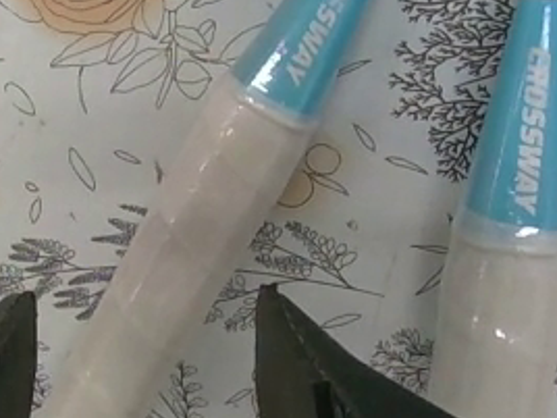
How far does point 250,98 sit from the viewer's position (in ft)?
0.586

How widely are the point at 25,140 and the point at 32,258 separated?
1.38 inches

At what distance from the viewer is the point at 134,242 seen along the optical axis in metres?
0.201

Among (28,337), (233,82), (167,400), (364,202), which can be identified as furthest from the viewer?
(167,400)

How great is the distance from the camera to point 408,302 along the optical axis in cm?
21.3

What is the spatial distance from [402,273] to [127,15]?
3.67 inches

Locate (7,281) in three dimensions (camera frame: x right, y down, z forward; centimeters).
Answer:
(-7.9, 2.1, 23.0)

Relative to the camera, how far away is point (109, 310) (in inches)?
7.97

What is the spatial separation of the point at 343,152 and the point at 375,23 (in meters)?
0.031

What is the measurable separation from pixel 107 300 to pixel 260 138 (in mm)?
60

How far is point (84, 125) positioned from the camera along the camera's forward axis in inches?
8.24

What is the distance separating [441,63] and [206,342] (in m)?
0.096

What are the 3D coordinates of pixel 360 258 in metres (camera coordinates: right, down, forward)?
(0.020, 0.013, 0.211)

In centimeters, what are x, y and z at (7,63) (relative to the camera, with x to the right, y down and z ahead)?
(-7.1, -3.8, 20.6)

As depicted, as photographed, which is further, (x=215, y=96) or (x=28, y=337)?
(x=215, y=96)

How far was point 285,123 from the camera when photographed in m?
0.180

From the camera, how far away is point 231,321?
223mm

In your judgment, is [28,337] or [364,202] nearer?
[28,337]

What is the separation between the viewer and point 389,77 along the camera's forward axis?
19.4cm

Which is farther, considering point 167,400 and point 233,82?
point 167,400

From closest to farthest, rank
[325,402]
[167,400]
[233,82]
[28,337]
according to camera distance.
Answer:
[325,402] → [28,337] → [233,82] → [167,400]

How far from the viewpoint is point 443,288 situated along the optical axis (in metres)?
0.201

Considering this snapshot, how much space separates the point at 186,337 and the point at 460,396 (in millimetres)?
68
